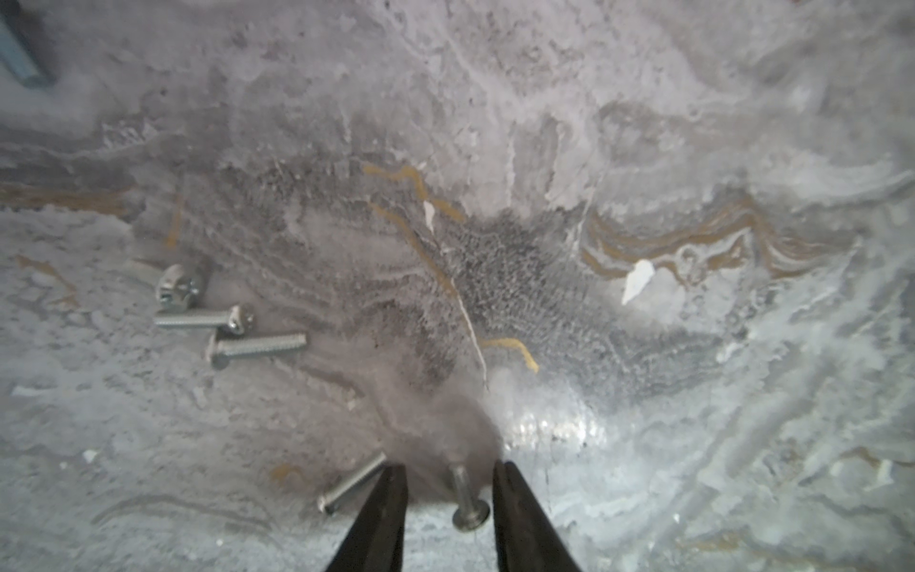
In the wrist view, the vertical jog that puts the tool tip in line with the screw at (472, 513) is 14 mm down.
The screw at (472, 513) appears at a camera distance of 99 mm.
